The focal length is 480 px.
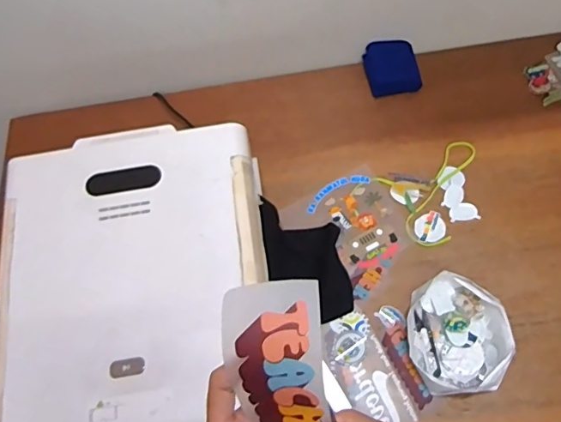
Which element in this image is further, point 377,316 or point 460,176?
point 460,176

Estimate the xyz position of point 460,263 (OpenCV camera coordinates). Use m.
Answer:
(0.333, 0.097, 0.858)

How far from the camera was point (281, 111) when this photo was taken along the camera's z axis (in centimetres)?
105.5

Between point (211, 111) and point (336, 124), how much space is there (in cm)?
27.4

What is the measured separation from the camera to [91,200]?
795 millimetres

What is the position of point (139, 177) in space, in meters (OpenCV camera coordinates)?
(-0.229, -0.053, 0.804)

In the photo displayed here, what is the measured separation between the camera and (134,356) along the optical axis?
678mm

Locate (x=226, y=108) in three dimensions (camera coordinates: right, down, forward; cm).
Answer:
(-11.6, -22.1, 106.5)

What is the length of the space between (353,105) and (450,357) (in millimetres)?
562

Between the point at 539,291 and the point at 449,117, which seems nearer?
the point at 539,291

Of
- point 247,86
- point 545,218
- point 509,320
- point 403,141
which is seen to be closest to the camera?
point 509,320

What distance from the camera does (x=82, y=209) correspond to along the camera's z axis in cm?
78.9

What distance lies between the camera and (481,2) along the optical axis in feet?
3.33

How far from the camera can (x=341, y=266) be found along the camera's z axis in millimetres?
883

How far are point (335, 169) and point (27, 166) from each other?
555mm

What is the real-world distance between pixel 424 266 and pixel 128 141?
0.57m

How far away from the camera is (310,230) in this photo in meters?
0.92

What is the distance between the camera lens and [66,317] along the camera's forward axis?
0.71 metres

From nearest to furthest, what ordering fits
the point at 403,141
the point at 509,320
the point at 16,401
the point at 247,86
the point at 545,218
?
the point at 16,401, the point at 509,320, the point at 545,218, the point at 403,141, the point at 247,86

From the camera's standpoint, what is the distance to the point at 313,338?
0.29m

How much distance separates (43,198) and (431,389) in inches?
28.14

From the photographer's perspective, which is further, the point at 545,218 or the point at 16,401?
the point at 545,218

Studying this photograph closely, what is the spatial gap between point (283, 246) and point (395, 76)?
0.45 metres
